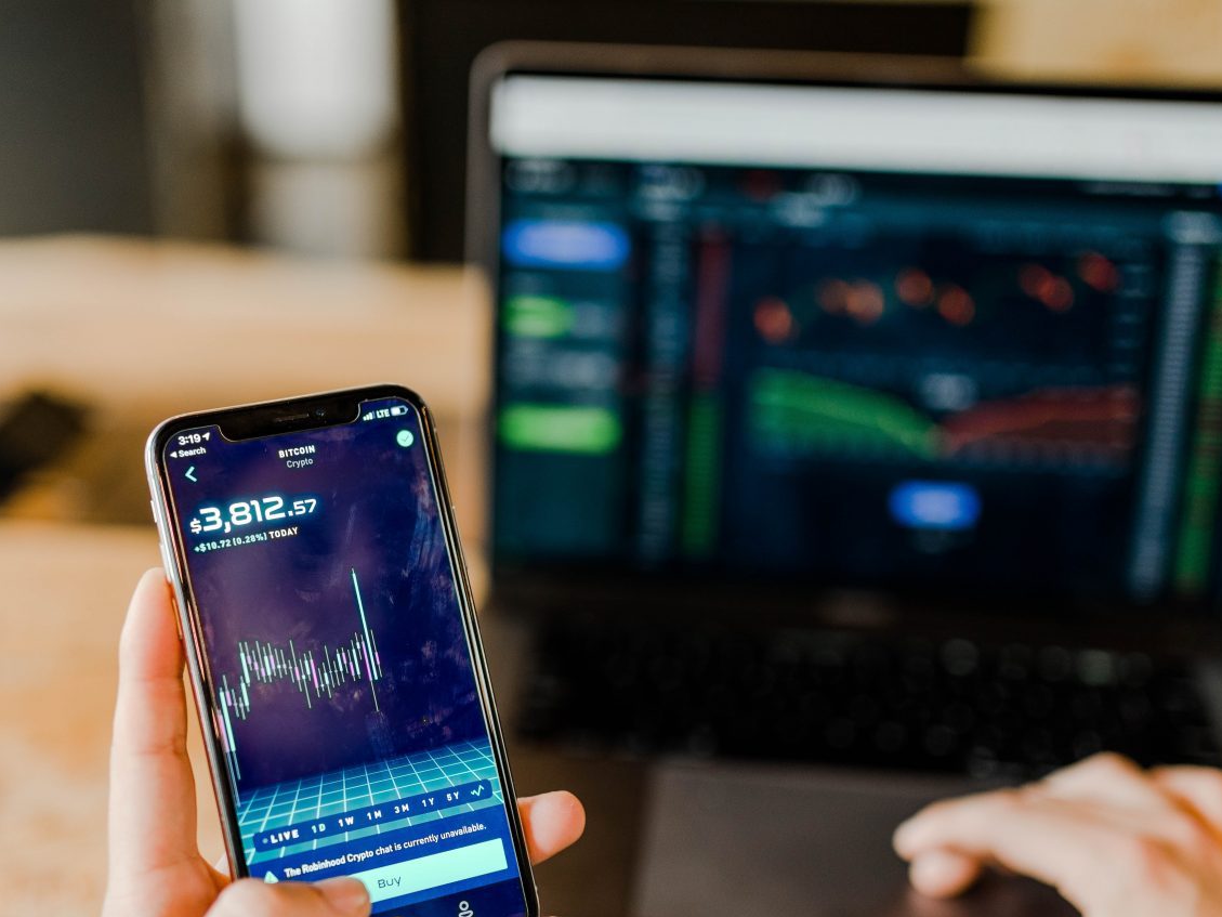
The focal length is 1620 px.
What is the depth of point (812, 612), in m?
0.685
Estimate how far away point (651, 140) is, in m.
0.640
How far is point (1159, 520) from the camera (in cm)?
66.1
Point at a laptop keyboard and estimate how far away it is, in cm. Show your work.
Position in the image: (861, 698)
Opposite edges: (529, 684), (1207, 718)
Size in pixels = √((1207 - 529)² + (718 - 684)²) = 679 px
Physical size ≈ 25.6 cm
Depth = focal length × physical size / size in pixels = 1620 × 25.6 / 679 = 61.1 cm
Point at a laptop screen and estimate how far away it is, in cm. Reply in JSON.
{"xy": [892, 333], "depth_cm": 65.8}
